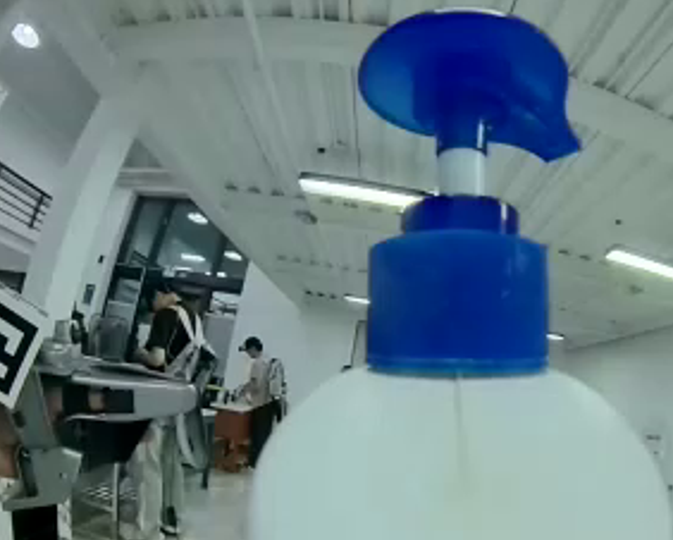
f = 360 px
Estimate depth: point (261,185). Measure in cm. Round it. About 358 centimetres
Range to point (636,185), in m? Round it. About 1.96 metres
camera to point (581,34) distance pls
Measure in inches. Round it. About 52 inches
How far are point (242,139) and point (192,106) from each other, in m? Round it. About 0.46 metres
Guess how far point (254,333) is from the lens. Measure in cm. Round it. About 733 centimetres
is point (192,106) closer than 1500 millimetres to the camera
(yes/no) No
